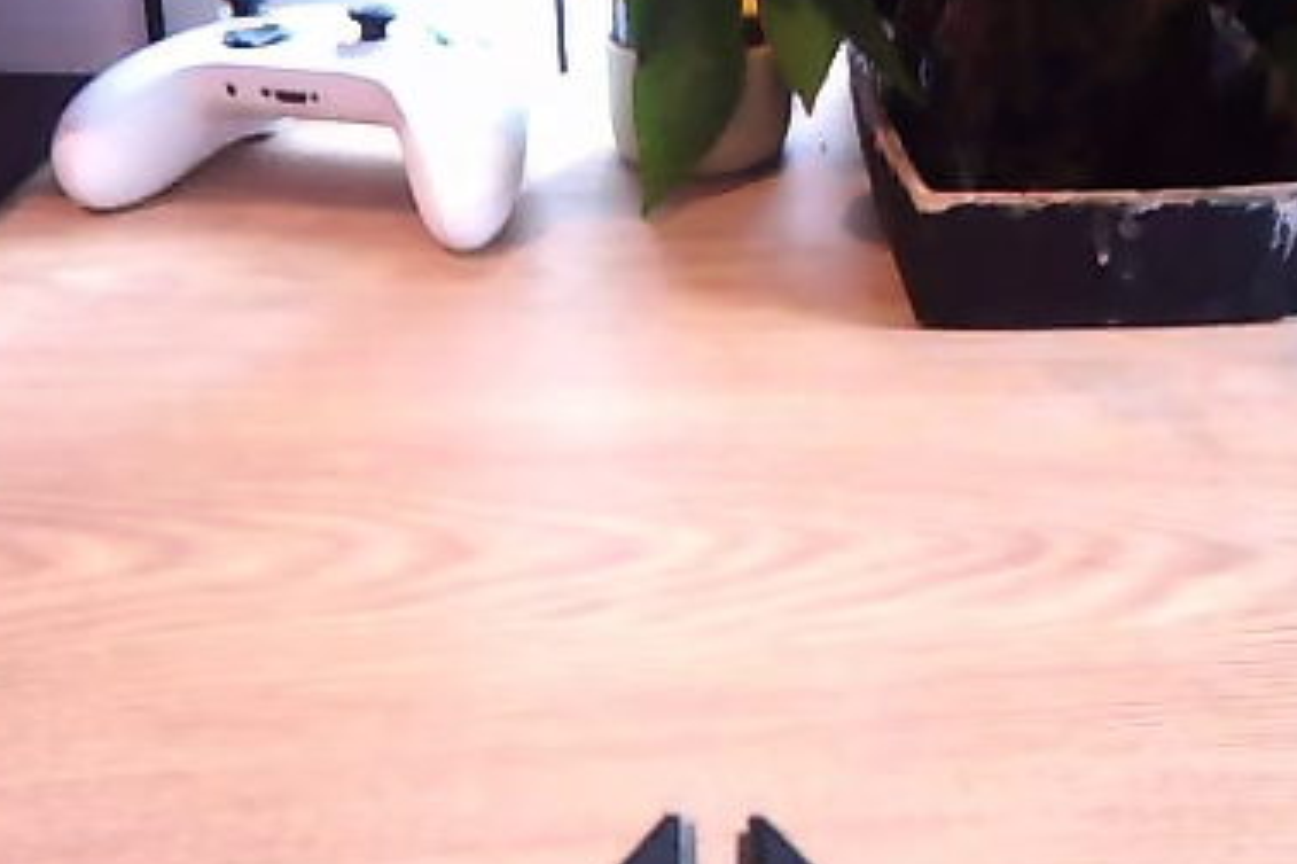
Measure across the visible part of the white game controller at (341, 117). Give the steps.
Actual size ≈ 14.9 cm
Edges: (83, 88), (524, 138)
Size in pixels = sqrt((524 - 83)^2 + (138 - 88)^2) = 444 px
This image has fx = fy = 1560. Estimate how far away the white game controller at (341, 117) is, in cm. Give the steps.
Distance from the camera = focal length * actual size / size in pixels = 1560 * 14.9 / 444 = 52.4 cm
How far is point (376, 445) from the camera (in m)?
0.401
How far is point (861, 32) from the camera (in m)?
0.439
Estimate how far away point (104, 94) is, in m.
0.514
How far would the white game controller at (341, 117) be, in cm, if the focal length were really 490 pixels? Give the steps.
Distance from the camera = focal length * actual size / size in pixels = 490 * 14.9 / 444 = 16.4 cm
